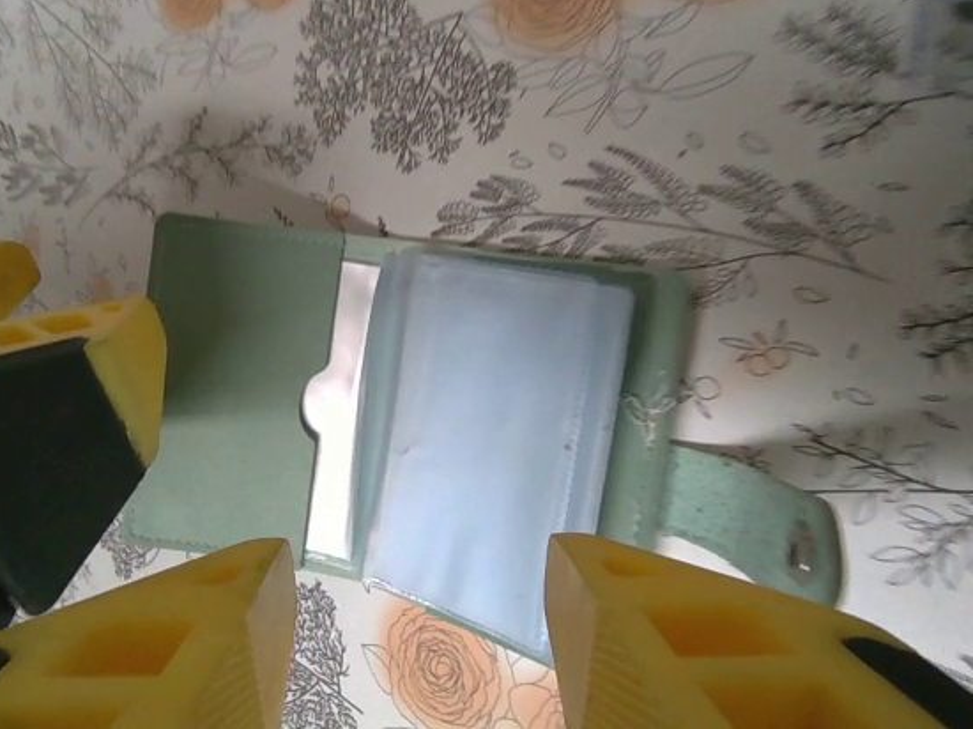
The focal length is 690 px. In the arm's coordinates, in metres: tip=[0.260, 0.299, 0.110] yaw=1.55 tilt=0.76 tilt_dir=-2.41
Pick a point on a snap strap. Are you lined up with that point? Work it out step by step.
Snap strap: at (759, 526)
Going straight down, the gripper lands at: (621, 471)
Offset right in the picture: about 0.030 m
Offset up in the picture: about -0.010 m
Picture right, in the arm's axes = (cos(yaw), sin(yaw)) = (cos(1.55), sin(1.55)) = (0.021, 1.000)
Picture up, in the arm's axes = (-sin(yaw), cos(yaw)) = (-1.000, 0.021)
Move = offset right * picture right + offset up * picture up = 0.030 * (0.021, 1.000) + (-0.010) * (-1.000, 0.021) = (0.011, 0.030) m
New position = tip + move = (0.260, 0.299) + (0.011, 0.030) = (0.271, 0.329) m
Distance to move = sqrt(0.011^2 + 0.030^2) = 0.032 m
Lined up (within 0.02 m)? 0.032 >= 0.02, so no
